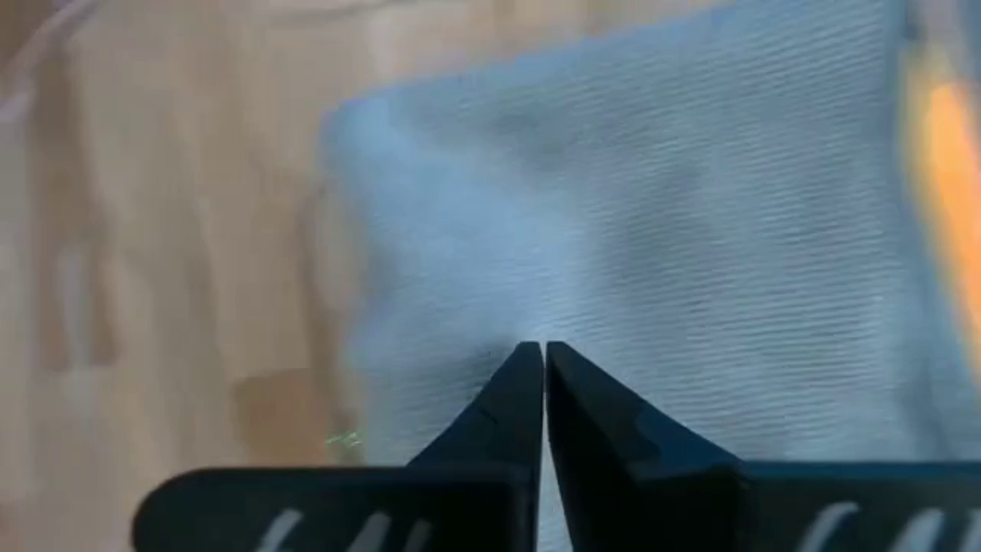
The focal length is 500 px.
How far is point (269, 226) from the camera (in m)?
0.212
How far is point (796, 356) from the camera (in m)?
0.182
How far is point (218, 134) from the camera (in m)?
0.215
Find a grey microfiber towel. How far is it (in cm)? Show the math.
Position in the image: (644, 215)
Endpoints: (364, 233), (924, 229)
Span in the image = sqrt((924 - 364)^2 + (233 - 229)^2) = 560 px
True span: about 21.5 cm
Depth = focal length * true span / span in the image = 500 * 21.5 / 560 = 19.2 cm
